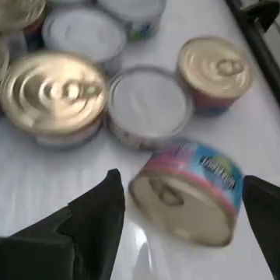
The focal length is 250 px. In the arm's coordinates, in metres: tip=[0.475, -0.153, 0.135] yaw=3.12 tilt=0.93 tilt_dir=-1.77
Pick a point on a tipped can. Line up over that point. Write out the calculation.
Tipped can: pixel (188, 189)
Going straight down, the gripper lands at: (139, 237)
Gap right in the image ~ 0.018 m
Gap up in the image ~ 0.017 m
Image right, in the arm's axes = (cos(yaw), sin(yaw)) = (cos(3.12), sin(3.12)) = (-1.000, 0.022)
Image up, in the arm's axes = (-sin(yaw), cos(yaw)) = (-0.022, -1.000)
Move = gap right * image right + gap up * image up = 0.018 * (-1.000, 0.022) + 0.017 * (-0.022, -1.000) = (-0.018, -0.017) m
Target = tip + move = (0.475, -0.153) + (-0.018, -0.017) = (0.457, -0.170) m
Length of the move = sqrt((-0.018)**2 + (-0.017)**2) = 0.025 m
Lined up before the move (within 0.02 m)? 0.025 >= 0.02, so no
